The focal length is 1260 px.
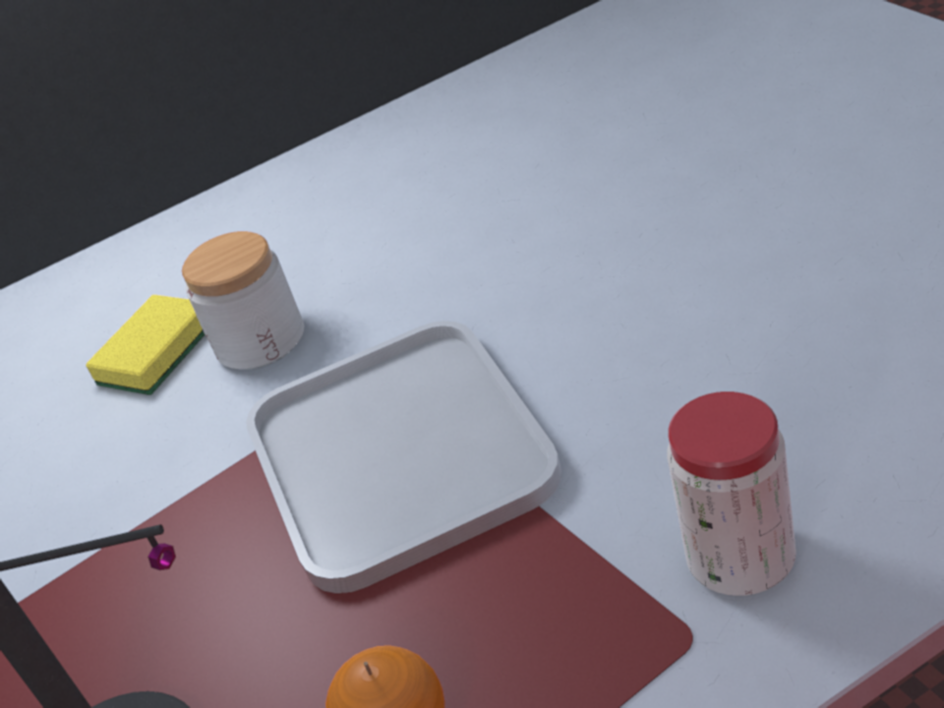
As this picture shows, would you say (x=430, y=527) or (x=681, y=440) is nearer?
(x=681, y=440)

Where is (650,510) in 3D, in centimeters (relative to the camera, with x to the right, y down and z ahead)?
(12.5, 11.0, 88.9)

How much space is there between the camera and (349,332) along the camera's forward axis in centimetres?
113.3

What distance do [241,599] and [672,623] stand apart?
0.312m

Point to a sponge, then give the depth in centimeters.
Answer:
(147, 346), 114.1 centimeters

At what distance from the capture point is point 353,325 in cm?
113.9

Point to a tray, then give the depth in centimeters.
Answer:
(399, 455), 98.6 centimeters

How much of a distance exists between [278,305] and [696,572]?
1.503 ft

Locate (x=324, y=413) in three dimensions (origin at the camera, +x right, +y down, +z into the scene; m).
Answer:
(-0.122, 0.049, 1.047)

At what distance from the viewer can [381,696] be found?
0.738m

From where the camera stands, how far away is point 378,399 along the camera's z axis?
1044mm

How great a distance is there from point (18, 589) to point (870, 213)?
30.16 inches

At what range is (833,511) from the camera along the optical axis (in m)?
0.851

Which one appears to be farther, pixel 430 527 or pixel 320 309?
pixel 320 309

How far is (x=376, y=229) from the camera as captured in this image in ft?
4.119

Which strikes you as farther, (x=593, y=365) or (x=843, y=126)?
(x=843, y=126)

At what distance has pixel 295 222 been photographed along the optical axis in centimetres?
130.1

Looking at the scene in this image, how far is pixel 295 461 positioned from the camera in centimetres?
100.9

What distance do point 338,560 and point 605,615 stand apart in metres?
0.205
